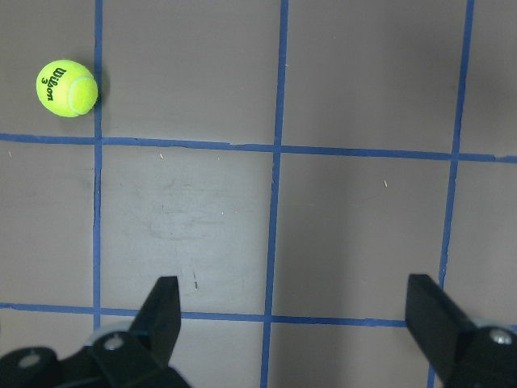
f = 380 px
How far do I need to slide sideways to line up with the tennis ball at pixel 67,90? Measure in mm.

left 250

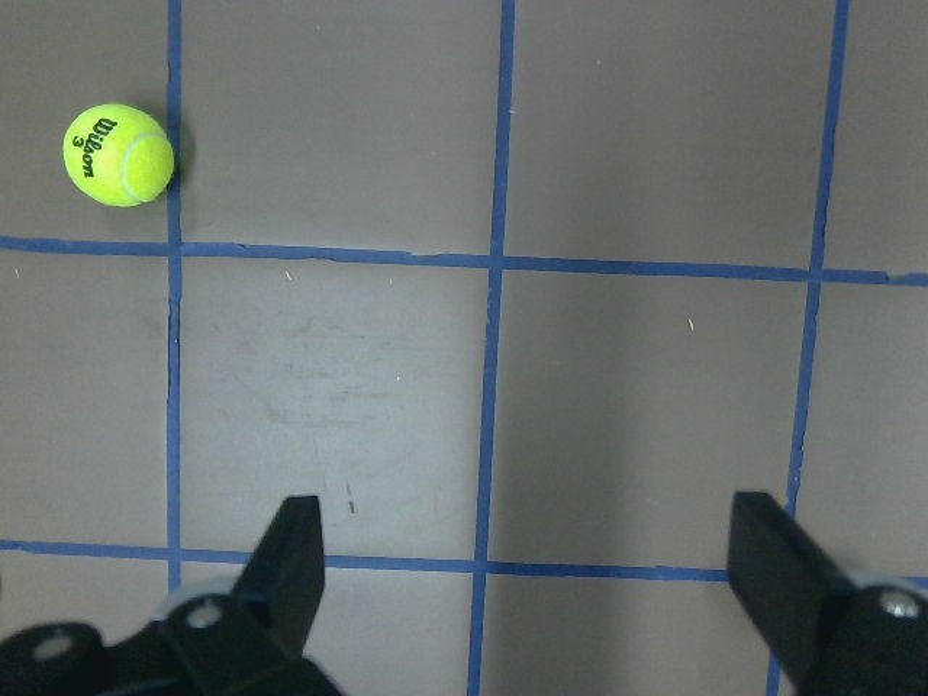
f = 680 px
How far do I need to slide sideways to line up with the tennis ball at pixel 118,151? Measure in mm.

left 251

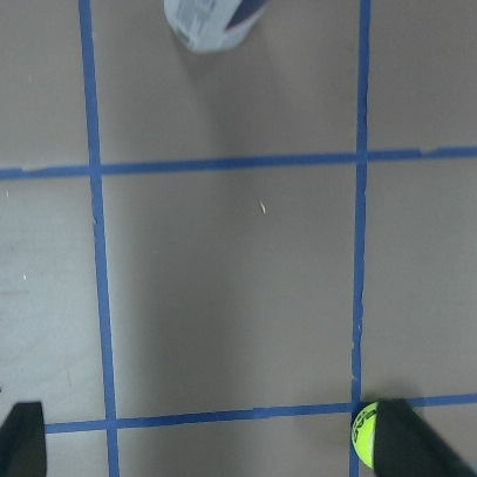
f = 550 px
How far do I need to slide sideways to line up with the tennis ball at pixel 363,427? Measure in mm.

right 161

